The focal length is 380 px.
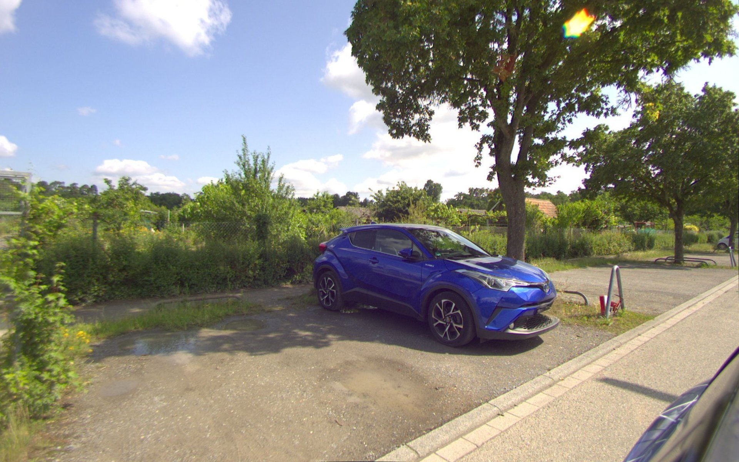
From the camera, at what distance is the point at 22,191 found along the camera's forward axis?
791cm

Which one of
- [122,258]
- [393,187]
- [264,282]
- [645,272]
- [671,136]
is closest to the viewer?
[122,258]

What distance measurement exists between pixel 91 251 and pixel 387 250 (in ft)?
17.9

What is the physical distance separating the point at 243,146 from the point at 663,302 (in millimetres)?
12160

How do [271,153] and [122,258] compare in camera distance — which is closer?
[122,258]

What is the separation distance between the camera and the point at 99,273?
23.9 feet

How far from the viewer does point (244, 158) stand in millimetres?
13009

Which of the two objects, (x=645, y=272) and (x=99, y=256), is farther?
(x=645, y=272)

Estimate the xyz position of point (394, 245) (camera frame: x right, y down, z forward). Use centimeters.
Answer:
(52, 31, 655)

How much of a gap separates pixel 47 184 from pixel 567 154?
33.9 feet

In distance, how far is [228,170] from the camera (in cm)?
1331

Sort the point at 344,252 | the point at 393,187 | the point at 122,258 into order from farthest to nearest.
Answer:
the point at 393,187
the point at 122,258
the point at 344,252

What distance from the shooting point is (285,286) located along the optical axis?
30.7 ft

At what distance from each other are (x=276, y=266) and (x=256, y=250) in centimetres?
60

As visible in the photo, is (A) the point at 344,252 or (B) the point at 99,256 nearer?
(A) the point at 344,252

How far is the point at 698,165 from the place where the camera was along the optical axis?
50.6 feet

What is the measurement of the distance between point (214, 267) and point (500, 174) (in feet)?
20.8

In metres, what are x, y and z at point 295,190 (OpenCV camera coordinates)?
(-2.64, -1.33, 14.66)

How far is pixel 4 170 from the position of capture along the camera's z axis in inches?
305

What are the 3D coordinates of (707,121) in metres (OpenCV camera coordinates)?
(13.54, -4.00, 15.08)

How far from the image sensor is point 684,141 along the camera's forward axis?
696 inches

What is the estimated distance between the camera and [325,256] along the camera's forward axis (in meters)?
6.97

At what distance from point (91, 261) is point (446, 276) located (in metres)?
6.34
